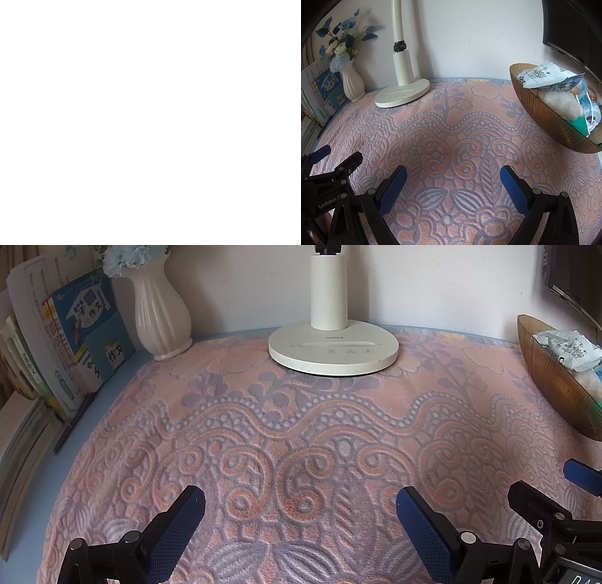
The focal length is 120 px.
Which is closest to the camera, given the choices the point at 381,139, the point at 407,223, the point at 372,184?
the point at 407,223

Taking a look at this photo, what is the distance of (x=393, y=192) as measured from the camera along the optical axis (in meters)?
0.076

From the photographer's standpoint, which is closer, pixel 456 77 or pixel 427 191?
pixel 427 191

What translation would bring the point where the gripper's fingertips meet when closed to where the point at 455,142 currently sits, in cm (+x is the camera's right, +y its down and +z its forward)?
(0.3, -2.5, 3.3)

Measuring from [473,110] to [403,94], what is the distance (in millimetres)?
160

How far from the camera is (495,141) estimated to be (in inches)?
6.17

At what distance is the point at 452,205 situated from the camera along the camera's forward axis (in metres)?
0.107

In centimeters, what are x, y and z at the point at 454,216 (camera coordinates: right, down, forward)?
(0.2, 8.6, 9.8)

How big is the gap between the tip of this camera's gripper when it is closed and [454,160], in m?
0.015

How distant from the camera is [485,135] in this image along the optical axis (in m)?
0.165

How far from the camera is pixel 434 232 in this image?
8.7 cm

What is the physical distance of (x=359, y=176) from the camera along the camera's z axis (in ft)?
0.420

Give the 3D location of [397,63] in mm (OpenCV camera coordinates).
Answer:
(-145, -185, 237)

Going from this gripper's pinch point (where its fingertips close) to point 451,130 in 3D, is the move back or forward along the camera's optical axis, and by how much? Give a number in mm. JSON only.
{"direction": "forward", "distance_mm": 47}

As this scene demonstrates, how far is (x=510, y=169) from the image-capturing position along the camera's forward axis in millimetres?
94

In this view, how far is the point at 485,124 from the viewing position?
0.179 m

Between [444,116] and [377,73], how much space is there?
356 millimetres

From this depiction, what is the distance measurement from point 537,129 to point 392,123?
264 mm

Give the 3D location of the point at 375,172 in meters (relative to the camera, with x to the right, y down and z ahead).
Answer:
(-0.113, 0.056, 0.134)

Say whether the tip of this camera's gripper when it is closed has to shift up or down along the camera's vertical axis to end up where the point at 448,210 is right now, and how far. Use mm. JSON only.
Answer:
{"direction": "down", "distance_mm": 44}

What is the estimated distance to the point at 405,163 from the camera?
143mm

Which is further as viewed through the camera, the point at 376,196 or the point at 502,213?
the point at 502,213

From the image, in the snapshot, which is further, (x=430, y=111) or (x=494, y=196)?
(x=430, y=111)

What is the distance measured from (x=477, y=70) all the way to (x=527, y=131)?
25.1cm

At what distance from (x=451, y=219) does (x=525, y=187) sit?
0.079 meters

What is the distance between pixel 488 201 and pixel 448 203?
42 mm

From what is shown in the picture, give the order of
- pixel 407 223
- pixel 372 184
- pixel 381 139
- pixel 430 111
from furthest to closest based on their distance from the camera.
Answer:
pixel 430 111 → pixel 381 139 → pixel 372 184 → pixel 407 223
